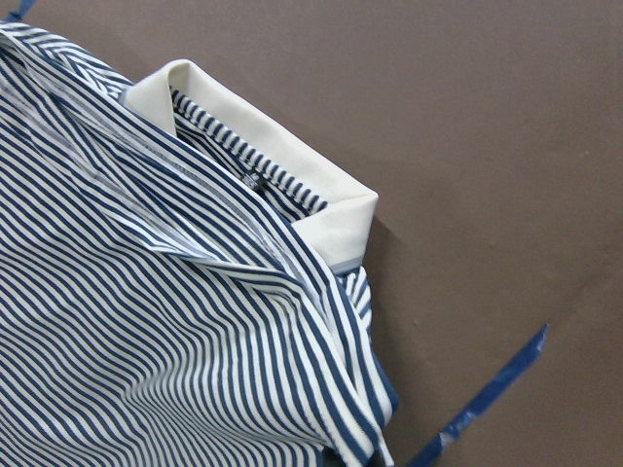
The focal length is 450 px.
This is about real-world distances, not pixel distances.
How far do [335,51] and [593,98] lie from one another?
0.158 meters

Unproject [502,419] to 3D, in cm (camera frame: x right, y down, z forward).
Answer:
(11.5, 11.4, 27.2)

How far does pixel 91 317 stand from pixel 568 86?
12.94 inches

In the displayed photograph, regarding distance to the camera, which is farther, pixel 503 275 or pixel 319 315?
pixel 503 275

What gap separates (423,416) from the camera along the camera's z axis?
0.911 ft

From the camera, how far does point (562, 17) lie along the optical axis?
270 mm

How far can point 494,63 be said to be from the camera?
0.275 metres

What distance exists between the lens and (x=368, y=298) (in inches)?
10.28

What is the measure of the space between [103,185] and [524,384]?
0.287 metres

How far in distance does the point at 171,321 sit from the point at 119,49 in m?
0.188

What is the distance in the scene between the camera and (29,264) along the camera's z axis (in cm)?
29.5

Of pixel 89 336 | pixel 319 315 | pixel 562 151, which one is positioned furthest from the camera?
pixel 89 336

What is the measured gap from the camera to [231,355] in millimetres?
254

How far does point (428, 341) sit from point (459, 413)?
47 millimetres

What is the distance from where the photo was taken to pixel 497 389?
27.2cm

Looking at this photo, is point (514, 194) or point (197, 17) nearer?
point (514, 194)

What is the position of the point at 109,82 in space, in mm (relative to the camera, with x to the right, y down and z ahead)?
(-133, -98, 295)

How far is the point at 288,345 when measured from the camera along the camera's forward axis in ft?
0.772

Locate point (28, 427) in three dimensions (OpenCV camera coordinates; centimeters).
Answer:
(-19.0, 13.1, 30.0)

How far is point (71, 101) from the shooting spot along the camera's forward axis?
288 mm

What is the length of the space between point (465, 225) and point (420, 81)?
0.094m

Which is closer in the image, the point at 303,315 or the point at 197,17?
the point at 303,315

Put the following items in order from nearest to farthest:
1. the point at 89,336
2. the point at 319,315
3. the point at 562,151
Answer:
the point at 319,315
the point at 562,151
the point at 89,336
